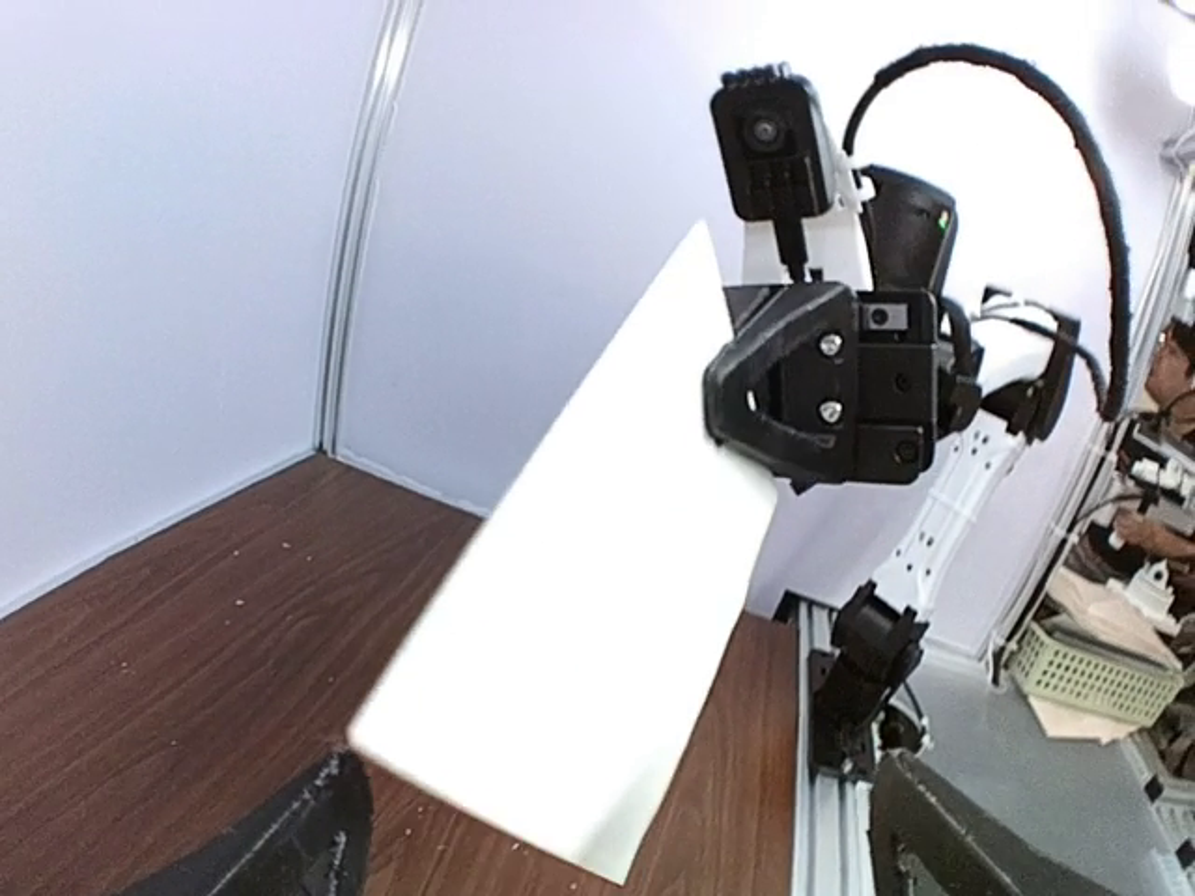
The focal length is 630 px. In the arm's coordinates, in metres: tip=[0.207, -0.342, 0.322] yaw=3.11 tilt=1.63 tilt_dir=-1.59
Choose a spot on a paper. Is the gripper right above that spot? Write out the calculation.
Paper: pixel (542, 699)
Going straight down, the gripper lands at: (595, 855)
Gap right in the picture ~ -0.016 m
Gap up in the picture ~ 0.006 m
Picture right, in the arm's axes = (cos(yaw), sin(yaw)) = (cos(3.11), sin(3.11)) = (-1.000, 0.032)
Picture up, in the arm's axes = (-sin(yaw), cos(yaw)) = (-0.032, -1.000)
Move = gap right * picture right + gap up * picture up = -0.016 * (-1.000, 0.032) + 0.006 * (-0.032, -1.000) = (0.016, -0.007) m
New position = tip + move = (0.207, -0.342) + (0.016, -0.007) = (0.223, -0.349) m
Distance to move = sqrt(0.016**2 + (-0.007)**2) = 0.017 m
Lined up (within 0.02 m)? 0.017 < 0.02, so yes
